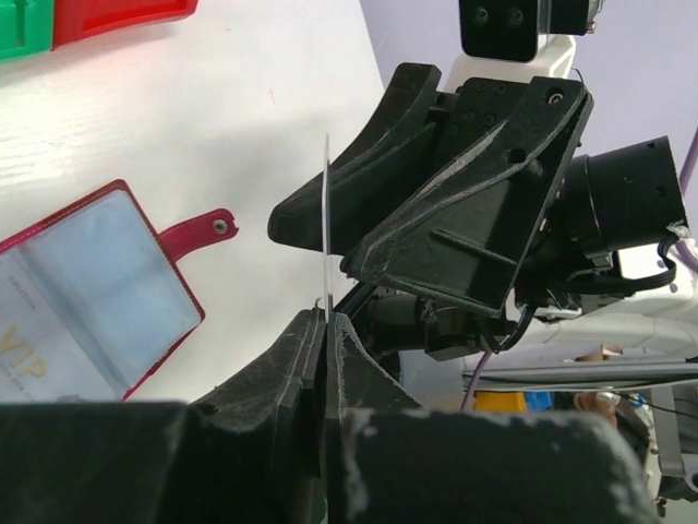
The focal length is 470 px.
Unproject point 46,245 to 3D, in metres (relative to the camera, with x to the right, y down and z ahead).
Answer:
(-0.151, -0.008, 0.232)

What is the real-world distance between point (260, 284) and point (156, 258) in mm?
107

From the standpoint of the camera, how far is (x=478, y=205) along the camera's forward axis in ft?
0.617

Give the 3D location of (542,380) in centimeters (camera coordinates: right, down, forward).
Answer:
(30.4, 18.6, 74.4)

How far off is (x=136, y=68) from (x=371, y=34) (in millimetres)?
487

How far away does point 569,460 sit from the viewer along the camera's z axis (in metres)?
0.031

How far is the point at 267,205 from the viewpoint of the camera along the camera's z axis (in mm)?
406

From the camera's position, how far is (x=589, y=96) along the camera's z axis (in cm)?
19.6

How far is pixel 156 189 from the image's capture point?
0.996ft

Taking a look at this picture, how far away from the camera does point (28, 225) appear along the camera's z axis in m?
0.230

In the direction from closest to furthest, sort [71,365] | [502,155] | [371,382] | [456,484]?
1. [456,484]
2. [371,382]
3. [502,155]
4. [71,365]

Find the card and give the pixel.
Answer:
[326, 218]

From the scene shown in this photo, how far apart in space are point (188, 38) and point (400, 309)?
306 mm

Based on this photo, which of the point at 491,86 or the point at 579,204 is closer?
the point at 491,86

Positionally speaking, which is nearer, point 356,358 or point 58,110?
point 356,358

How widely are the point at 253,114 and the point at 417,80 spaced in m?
0.216

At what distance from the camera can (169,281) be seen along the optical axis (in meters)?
0.295

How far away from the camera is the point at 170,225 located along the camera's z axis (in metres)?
0.310
